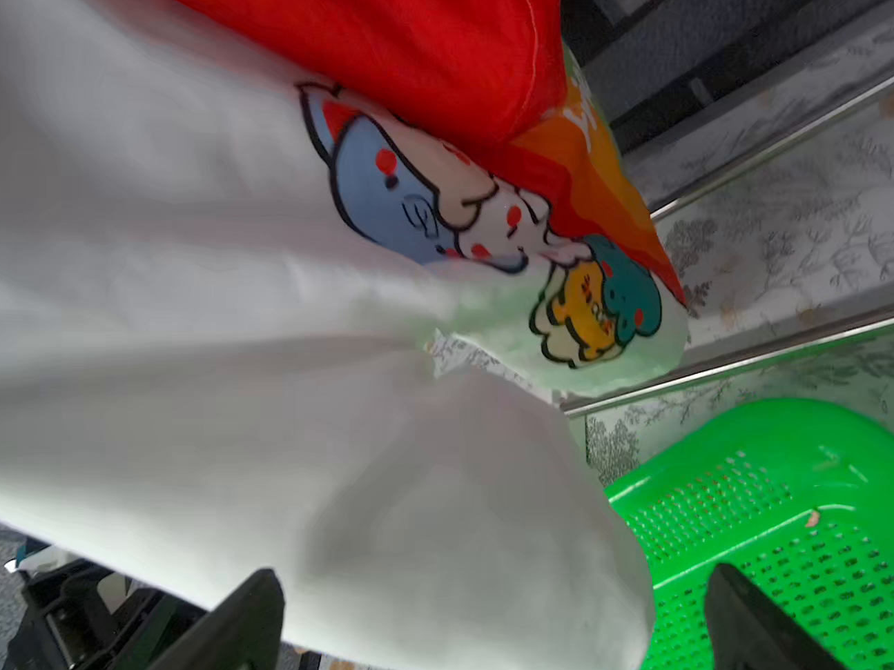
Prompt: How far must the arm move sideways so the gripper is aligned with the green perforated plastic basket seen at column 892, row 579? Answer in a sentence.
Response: My estimate is 223 mm right.

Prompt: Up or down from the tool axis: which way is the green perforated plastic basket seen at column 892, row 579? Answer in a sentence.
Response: It's down in the gripper's frame.

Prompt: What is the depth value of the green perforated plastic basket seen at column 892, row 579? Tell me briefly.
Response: Roughly 256 mm from the viewpoint.

